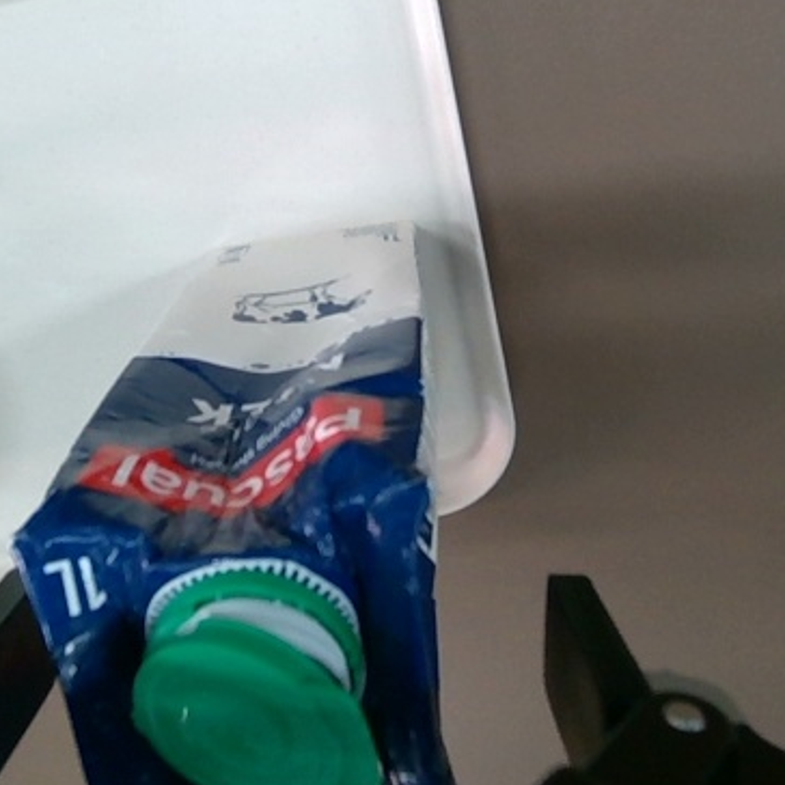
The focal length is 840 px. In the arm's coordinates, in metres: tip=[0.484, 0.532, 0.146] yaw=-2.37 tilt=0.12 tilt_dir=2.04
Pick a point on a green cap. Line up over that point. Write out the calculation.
Green cap: at (255, 719)
Spot straight below the gripper: (344, 359)
Gap right in the picture ≈ -0.002 m
Gap up in the picture ≈ 0.018 m, ignoring height (the point only appears below the landing spot because of the viewpoint)
Picture right, in the arm's axes = (cos(yaw), sin(yaw)) = (cos(-2.37), sin(-2.37)) = (-0.717, -0.697)
Picture up, in the arm's axes = (-sin(yaw), cos(yaw)) = (0.697, -0.717)
Move = gap right × picture right + gap up × picture up = -0.002 × (-0.717, -0.697) + 0.018 × (0.697, -0.717) = (0.014, -0.012) m
New position = tip + move = (0.484, 0.532) + (0.014, -0.012) = (0.498, 0.520) m
Distance to move = √(0.014² + (-0.012)²) = 0.018 m
Lined up already (within 0.02 m)? 0.018 < 0.02, so yes
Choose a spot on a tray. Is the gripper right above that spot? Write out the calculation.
Tray: at (9, 149)
Spot straight below the gripper: (344, 359)
Gap right in the picture ≈ -0.116 m
Gap up in the picture ≈ 0.079 m
Picture right, in the arm's axes = (cos(yaw), sin(yaw)) = (cos(-2.37), sin(-2.37)) = (-0.717, -0.697)
Picture up, in the arm's axes = (-sin(yaw), cos(yaw)) = (0.697, -0.717)
Move = gap right × picture right + gap up × picture up = -0.116 × (-0.717, -0.697) + 0.079 × (0.697, -0.717) = (0.138, 0.024) m
New position = tip + move = (0.484, 0.532) + (0.138, 0.024) = (0.622, 0.556) m
Distance to move = √(0.138² + 0.024²) = 0.140 m
Lined up (within 0.02 m)? 0.140 ≥ 0.02, so no
